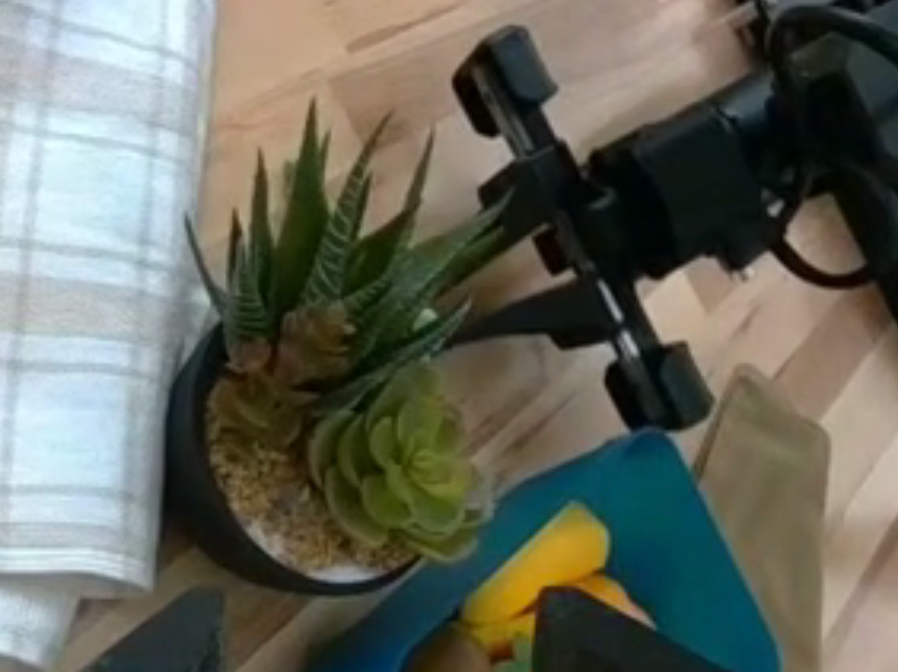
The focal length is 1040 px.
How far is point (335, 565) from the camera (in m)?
0.32
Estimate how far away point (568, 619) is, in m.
0.10
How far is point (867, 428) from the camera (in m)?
0.66
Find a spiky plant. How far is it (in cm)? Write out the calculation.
Location: (332, 291)
Opposite edges: (253, 198), (405, 365)
Apparent span = √((405 − 253)² + (365 − 198)²) = 226 px
Physical span ≈ 6.6 cm
Distance = focal length × physical span / apparent span = 1040 × 6.6 / 226 = 30.4 cm
